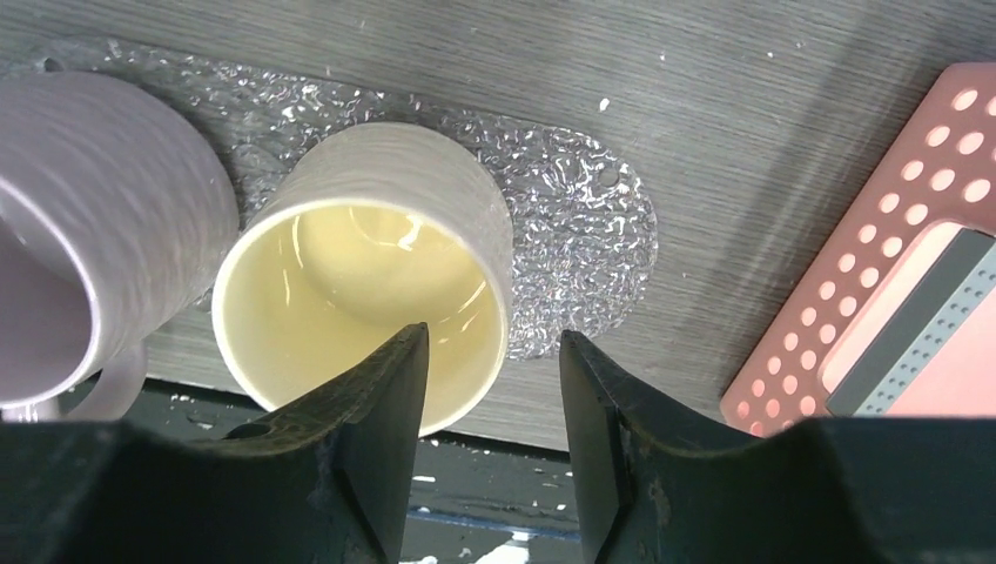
How far the fingers are from the mauve mug at <119, 212>? A rough figure will do.

5in

how much further does the gripper need to advance to be level with the cream mug at <371, 252>
A rough figure will do.

3in

The cream mug at <371, 252> sits on which side of the fingers, left or right?

left

